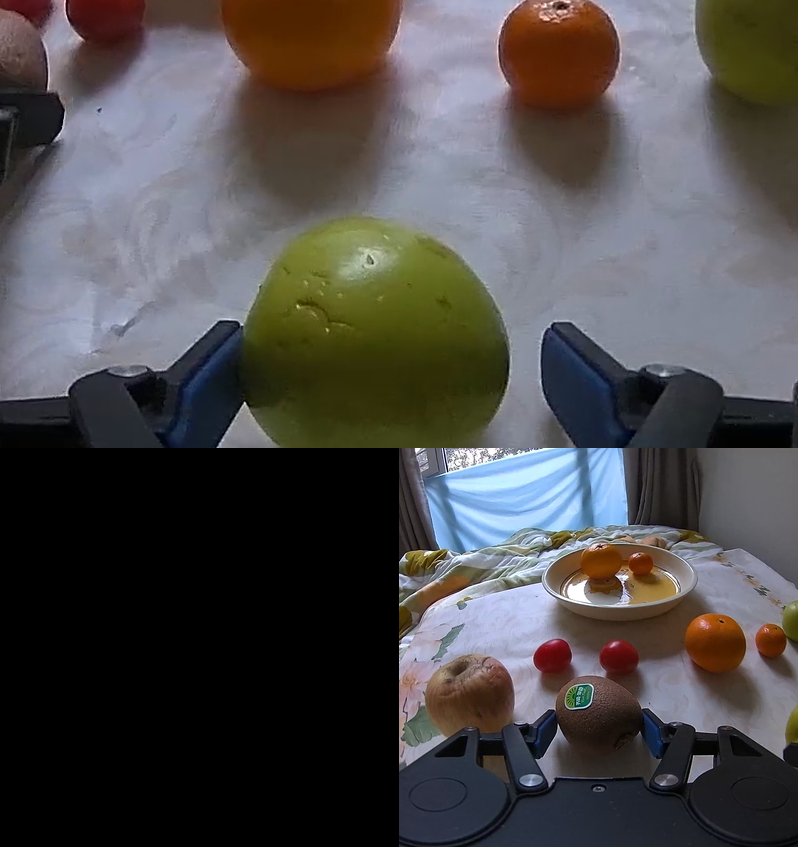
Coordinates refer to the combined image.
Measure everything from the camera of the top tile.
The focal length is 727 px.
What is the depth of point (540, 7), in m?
0.206
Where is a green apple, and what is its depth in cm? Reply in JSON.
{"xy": [377, 346], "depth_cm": 11.2}
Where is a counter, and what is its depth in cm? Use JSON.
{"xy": [672, 200], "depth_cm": 19.2}
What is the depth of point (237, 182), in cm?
21.1
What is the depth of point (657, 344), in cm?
16.5
